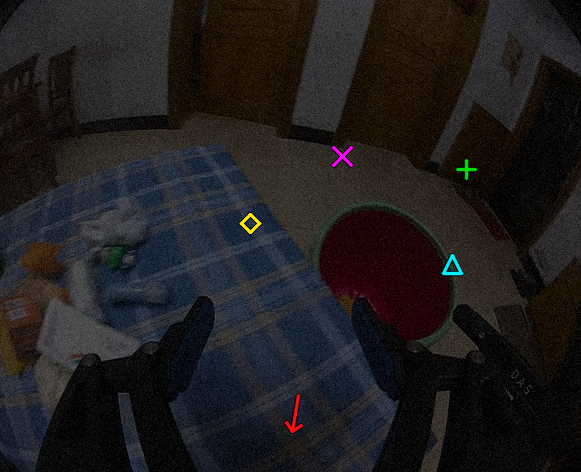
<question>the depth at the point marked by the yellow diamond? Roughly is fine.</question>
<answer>28 cm</answer>
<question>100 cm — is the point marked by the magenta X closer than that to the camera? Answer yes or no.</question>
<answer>no</answer>
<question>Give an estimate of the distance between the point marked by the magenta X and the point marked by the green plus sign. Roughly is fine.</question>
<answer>147 cm</answer>
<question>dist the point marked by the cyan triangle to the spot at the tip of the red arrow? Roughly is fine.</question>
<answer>140 cm</answer>
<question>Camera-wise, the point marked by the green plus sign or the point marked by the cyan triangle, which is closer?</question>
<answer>the point marked by the cyan triangle</answer>
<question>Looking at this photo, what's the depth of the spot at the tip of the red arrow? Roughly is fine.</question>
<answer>14 cm</answer>
